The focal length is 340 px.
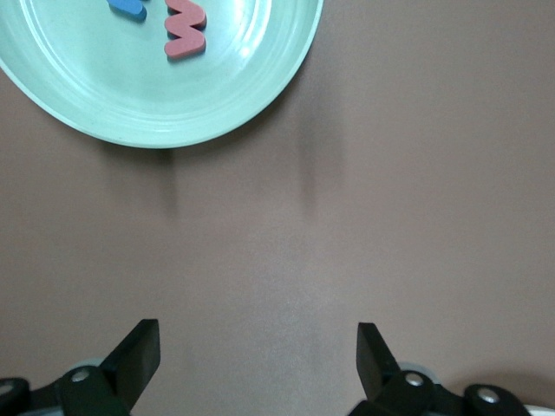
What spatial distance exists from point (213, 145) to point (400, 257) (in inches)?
6.21

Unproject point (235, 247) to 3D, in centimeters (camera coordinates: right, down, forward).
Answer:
(-3.2, 2.6, 24.1)

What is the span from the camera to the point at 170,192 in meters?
0.231

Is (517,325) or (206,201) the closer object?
(206,201)

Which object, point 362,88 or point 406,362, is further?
point 406,362

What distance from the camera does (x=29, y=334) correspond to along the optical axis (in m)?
0.242

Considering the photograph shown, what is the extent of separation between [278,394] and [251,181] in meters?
0.169

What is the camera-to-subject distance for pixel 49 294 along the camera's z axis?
0.238 m

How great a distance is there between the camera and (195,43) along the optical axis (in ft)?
0.674

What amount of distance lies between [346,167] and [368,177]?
0.70 inches

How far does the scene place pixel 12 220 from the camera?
22.7 centimetres

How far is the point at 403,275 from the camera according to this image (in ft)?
0.830

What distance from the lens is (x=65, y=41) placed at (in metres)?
0.204

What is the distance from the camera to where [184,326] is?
24.9 cm

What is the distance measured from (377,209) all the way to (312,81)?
0.329 feet

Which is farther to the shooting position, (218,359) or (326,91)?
(218,359)

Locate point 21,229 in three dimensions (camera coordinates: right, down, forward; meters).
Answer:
(-0.178, 0.012, 0.229)

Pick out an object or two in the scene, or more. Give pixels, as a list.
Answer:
- blue letter (127, 8)
